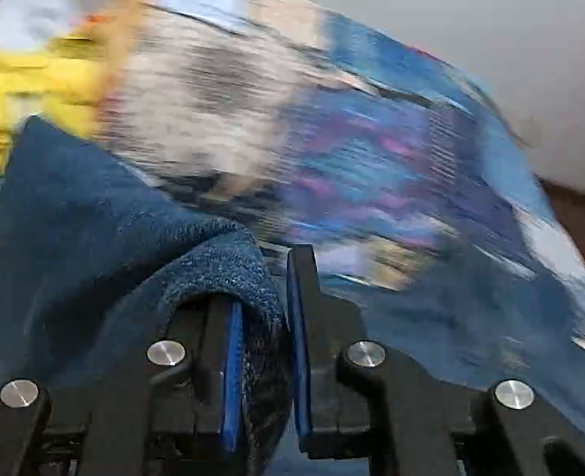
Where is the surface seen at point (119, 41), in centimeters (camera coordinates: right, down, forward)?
(-18.0, -19.9, 44.4)

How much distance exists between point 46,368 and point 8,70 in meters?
0.348

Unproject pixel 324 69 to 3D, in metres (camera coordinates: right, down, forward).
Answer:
(0.043, -0.218, 0.597)

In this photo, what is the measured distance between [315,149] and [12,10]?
21.86 inches

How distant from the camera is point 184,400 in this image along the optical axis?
73mm

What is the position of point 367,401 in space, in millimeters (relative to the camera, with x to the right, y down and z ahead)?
(12, 27, 74)

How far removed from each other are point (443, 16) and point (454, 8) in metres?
0.048

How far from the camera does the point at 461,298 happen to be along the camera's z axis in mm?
353

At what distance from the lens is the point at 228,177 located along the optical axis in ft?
1.607

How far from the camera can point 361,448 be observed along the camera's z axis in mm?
70

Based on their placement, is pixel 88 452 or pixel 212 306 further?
pixel 212 306

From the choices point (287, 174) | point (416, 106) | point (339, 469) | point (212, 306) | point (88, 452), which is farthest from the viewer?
point (416, 106)

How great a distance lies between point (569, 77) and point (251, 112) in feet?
5.124

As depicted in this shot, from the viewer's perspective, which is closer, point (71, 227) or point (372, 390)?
point (372, 390)

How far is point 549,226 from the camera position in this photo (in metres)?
0.671

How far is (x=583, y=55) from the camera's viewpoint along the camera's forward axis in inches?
57.62

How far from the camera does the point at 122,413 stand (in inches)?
2.54

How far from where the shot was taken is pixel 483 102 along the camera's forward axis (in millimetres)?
717

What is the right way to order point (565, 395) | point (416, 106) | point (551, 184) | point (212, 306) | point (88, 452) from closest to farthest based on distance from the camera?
1. point (88, 452)
2. point (212, 306)
3. point (565, 395)
4. point (416, 106)
5. point (551, 184)

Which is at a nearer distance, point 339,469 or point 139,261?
point 139,261

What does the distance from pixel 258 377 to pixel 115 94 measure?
40.1 centimetres

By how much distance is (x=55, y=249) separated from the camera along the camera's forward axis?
0.367 ft

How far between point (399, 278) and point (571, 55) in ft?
5.158
